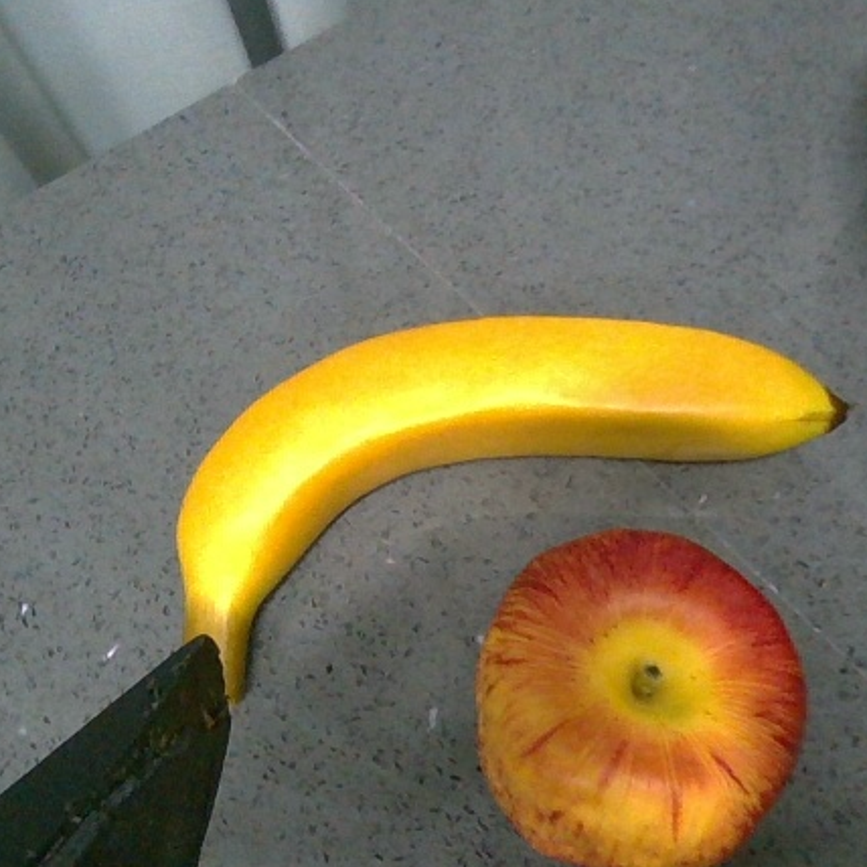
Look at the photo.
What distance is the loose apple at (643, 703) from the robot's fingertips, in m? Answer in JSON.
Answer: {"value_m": 0.056}
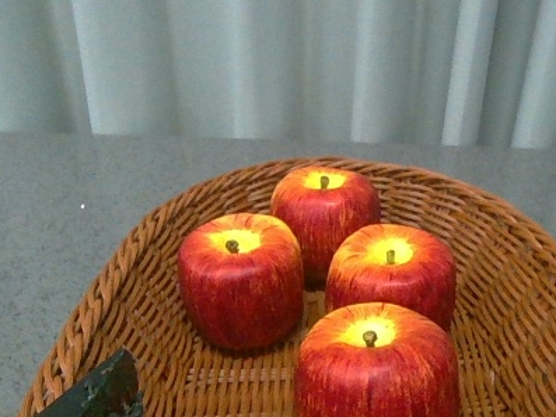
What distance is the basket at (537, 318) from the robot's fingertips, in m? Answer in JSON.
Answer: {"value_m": 0.211}
